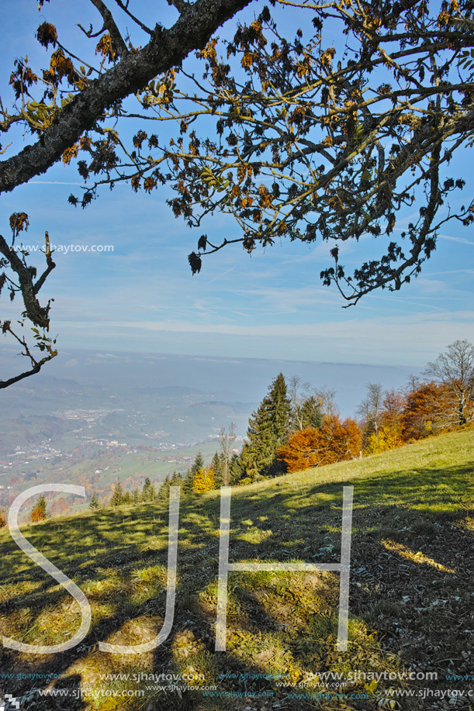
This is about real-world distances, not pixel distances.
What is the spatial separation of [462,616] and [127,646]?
11.3 ft

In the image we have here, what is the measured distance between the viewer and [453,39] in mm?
3359

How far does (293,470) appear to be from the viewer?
38781 mm

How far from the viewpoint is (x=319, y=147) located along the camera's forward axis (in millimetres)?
4652

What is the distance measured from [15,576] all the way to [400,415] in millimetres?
50364

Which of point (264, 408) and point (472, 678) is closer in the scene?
point (472, 678)

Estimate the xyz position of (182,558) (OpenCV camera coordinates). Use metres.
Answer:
(-0.94, 3.51, 5.88)

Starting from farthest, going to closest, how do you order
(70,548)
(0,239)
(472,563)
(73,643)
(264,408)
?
(264,408) > (70,548) > (472,563) > (73,643) > (0,239)

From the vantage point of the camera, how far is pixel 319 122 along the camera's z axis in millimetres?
4215

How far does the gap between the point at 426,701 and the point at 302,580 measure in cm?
184

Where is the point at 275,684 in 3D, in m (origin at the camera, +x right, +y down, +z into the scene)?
(0.33, 2.86, 2.96)

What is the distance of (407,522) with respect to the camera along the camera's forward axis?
20.2 ft

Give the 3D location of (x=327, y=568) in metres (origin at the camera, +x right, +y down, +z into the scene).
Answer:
(1.25, 2.94, 4.70)

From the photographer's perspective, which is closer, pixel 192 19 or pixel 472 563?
pixel 192 19

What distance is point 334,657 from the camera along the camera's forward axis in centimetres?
317

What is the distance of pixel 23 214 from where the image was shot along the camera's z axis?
8.53ft

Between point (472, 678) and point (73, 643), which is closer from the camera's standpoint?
point (472, 678)

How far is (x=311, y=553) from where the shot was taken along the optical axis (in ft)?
17.2

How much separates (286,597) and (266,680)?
1146mm

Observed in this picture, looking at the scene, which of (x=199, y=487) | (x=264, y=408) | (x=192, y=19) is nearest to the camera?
(x=192, y=19)

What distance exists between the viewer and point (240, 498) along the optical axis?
16516 millimetres

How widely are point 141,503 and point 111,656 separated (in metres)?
19.0

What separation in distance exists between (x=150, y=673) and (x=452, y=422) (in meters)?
38.1
